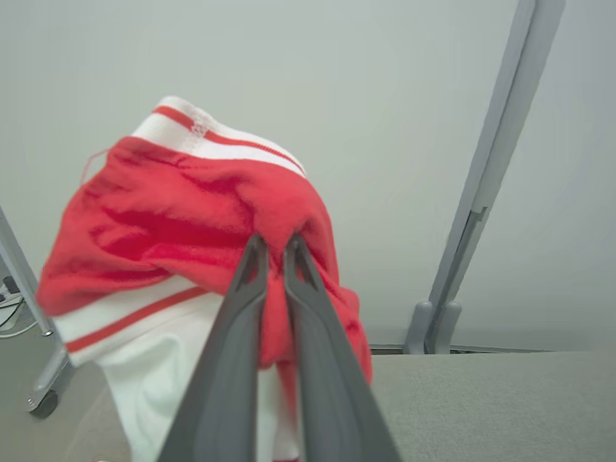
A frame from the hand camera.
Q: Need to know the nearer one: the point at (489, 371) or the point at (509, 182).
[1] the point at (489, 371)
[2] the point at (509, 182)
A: 1
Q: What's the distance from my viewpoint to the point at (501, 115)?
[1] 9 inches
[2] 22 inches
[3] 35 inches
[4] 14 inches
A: 2
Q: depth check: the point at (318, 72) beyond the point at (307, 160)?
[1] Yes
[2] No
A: 2
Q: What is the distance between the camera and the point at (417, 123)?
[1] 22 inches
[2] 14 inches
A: 1
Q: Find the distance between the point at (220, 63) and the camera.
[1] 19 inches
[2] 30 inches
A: 1
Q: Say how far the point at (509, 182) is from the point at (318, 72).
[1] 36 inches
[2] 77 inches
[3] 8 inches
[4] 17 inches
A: 4
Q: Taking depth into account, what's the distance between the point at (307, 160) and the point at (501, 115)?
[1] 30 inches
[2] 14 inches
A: 2
